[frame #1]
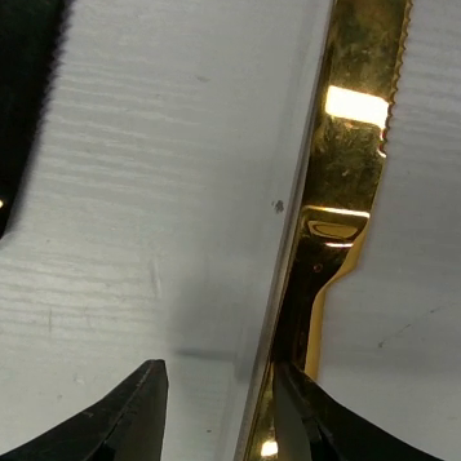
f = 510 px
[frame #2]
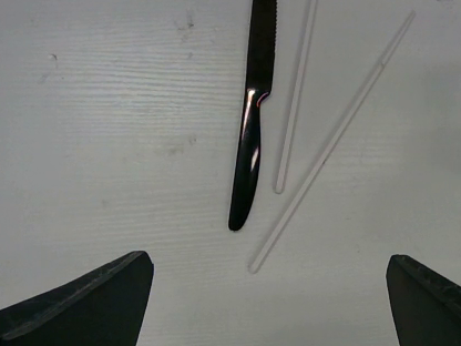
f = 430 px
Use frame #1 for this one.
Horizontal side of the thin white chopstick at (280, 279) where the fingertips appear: left
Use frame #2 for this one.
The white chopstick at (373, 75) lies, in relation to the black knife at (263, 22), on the right side of it in the image.
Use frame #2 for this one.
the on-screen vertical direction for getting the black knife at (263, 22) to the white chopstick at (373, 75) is down
